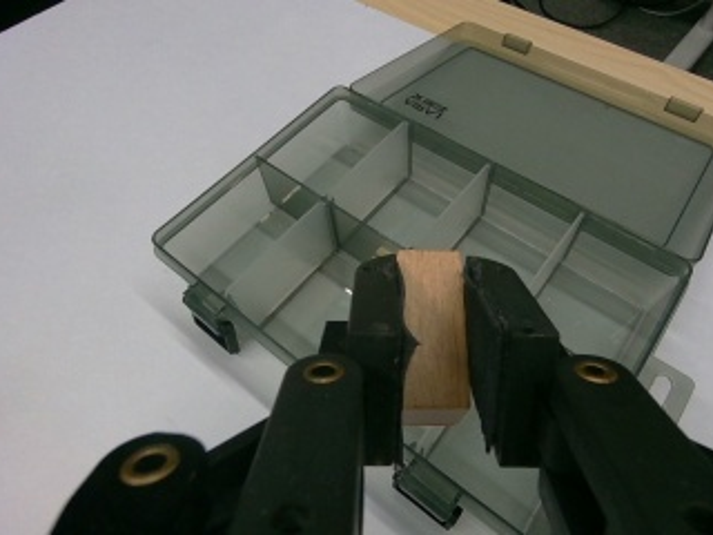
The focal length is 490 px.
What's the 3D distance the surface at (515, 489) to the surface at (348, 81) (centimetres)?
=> ~26.7 cm
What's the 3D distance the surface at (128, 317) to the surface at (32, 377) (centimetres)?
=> ~4.8 cm
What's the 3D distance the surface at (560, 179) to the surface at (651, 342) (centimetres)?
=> ~12.1 cm
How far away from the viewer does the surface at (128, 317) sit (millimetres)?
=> ~246 mm
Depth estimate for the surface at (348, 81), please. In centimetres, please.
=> ~33.1 cm
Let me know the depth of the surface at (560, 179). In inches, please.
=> ~10.5 in
